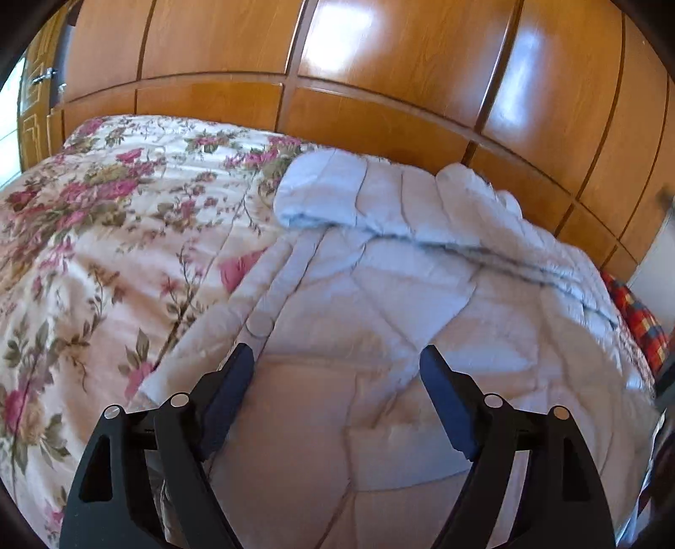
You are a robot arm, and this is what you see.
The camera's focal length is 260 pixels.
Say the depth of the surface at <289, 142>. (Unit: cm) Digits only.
40.5

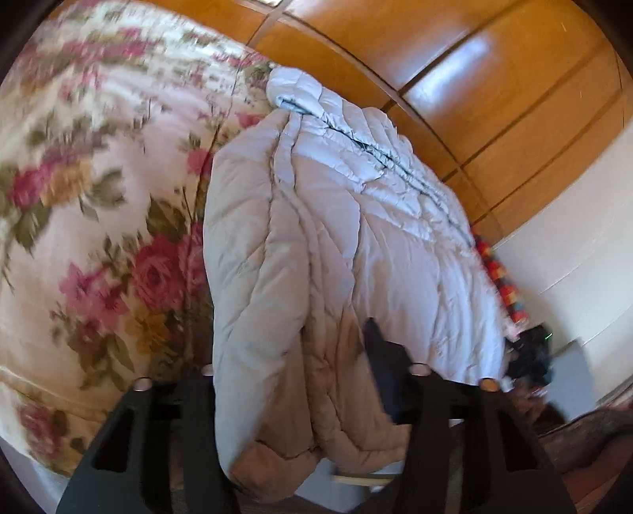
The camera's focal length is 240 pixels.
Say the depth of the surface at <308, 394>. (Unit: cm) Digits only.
8.6

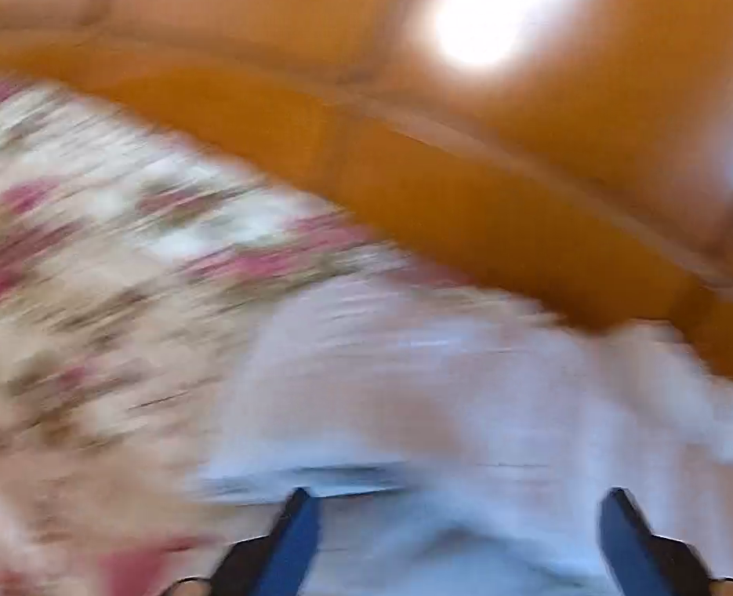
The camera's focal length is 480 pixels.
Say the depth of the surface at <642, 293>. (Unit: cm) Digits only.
43.6

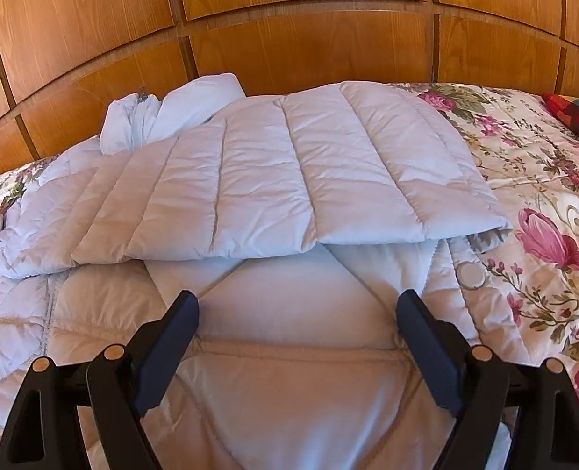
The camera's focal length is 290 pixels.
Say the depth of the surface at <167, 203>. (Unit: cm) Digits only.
15.6

